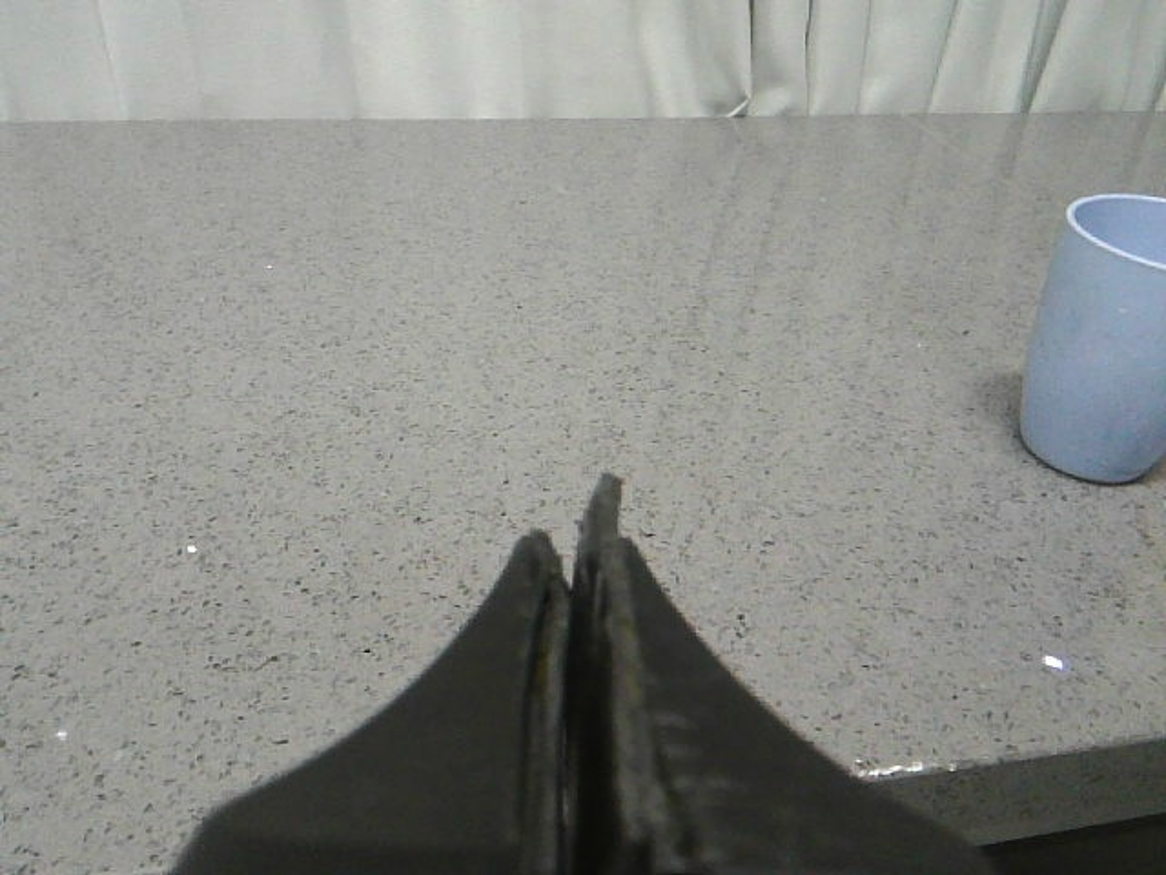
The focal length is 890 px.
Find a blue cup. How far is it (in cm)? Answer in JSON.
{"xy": [1095, 372], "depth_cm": 35.6}
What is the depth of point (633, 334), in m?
0.48
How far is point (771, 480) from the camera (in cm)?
38.2
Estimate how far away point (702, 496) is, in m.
0.37
